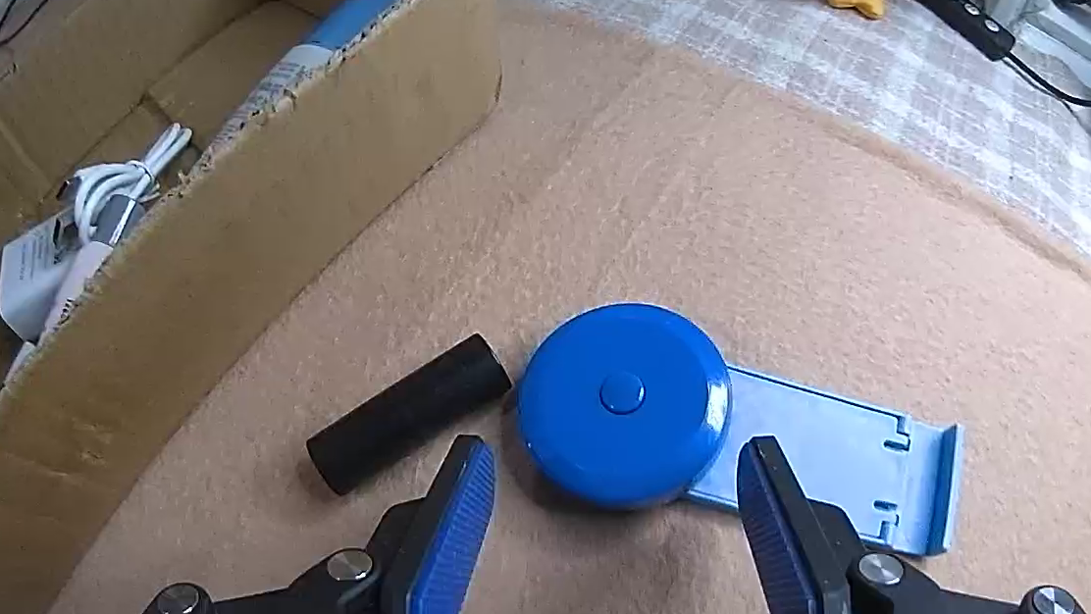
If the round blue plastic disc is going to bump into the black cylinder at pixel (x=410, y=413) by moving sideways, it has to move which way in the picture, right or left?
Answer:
left
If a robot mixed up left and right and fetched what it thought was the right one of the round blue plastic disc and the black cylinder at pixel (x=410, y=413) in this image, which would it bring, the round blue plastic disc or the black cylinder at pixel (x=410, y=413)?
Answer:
the black cylinder
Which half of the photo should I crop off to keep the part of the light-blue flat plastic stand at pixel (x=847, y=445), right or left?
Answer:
left
